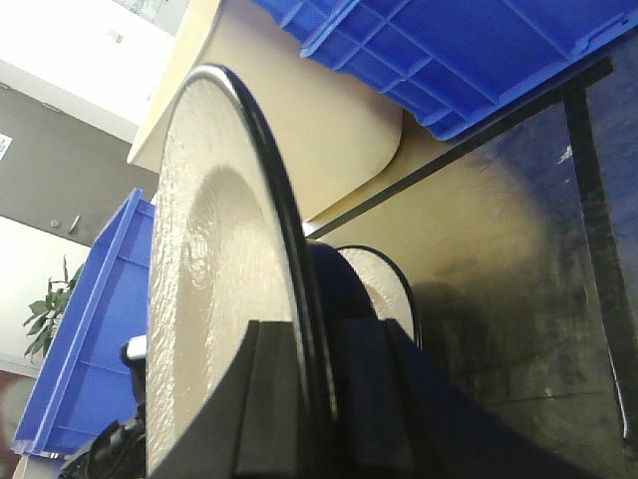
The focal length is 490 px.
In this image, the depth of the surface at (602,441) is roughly 0.258 metres.
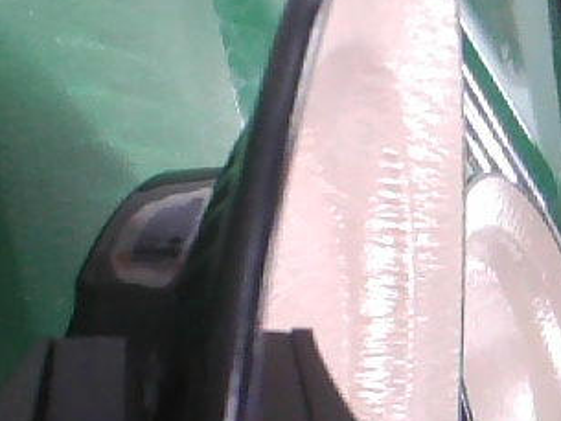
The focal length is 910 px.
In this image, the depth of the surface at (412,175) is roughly 0.239 metres.
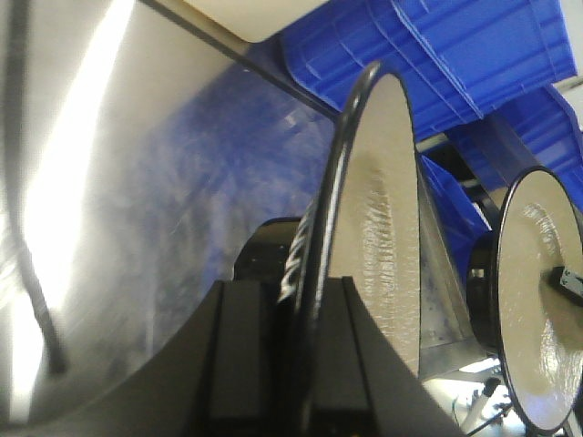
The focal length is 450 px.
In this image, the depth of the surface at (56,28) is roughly 0.331 metres.
